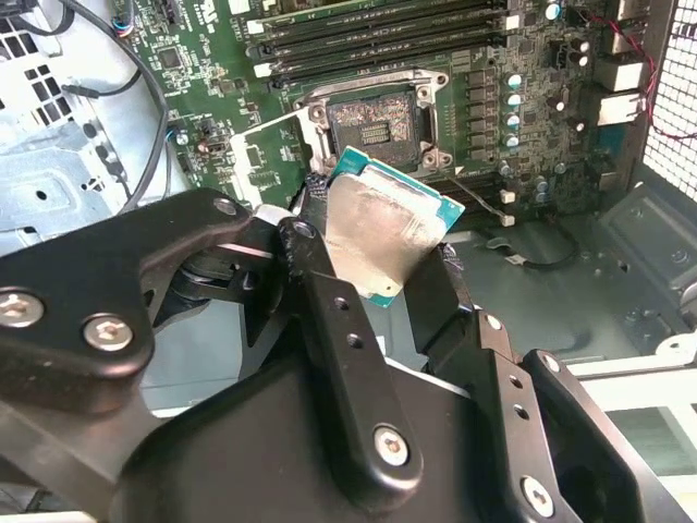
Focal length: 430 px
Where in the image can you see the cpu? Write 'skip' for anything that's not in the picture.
(x=383, y=219)

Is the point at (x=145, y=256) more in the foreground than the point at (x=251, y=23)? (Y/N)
Y

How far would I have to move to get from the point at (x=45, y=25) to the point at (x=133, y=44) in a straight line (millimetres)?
64mm

